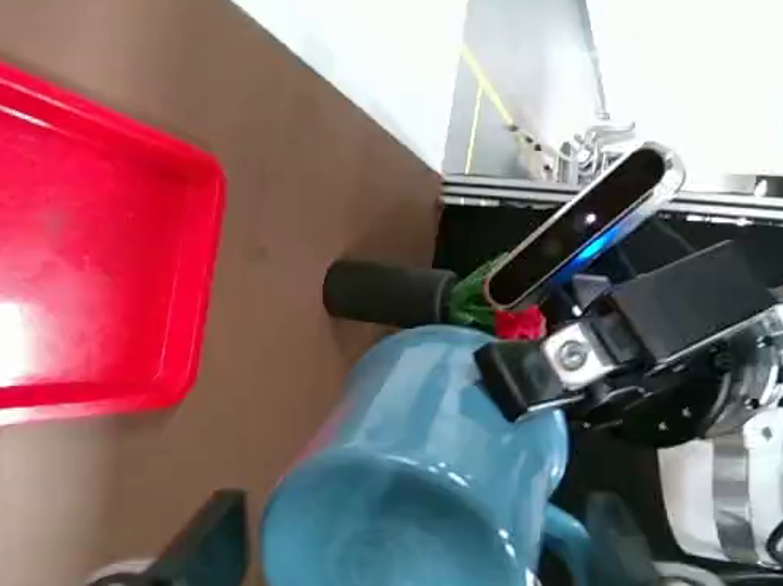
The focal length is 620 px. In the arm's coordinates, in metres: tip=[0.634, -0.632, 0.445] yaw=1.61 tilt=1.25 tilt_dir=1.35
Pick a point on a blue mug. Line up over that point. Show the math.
Blue mug: pixel (402, 520)
Where the gripper would land: left of the image
Offset right in the image ≈ 0.009 m
Offset up in the image ≈ -0.014 m
Image right, in the arm's axes = (cos(yaw), sin(yaw)) = (cos(1.61), sin(1.61)) = (-0.039, 0.999)
Image up, in the arm's axes = (-sin(yaw), cos(yaw)) = (-0.999, -0.039)
Move = offset right × image right + offset up × image up = 0.009 × (-0.039, 0.999) + (-0.014) × (-0.999, -0.039) = (0.014, 0.010) m
Goal = tip + move = (0.634, -0.632) + (0.014, 0.010) = (0.648, -0.622) m
Length of the move = √(0.014² + 0.010²) = 0.017 m
Lined up before the move (within 0.02 m)? 0.017 < 0.02, so yes
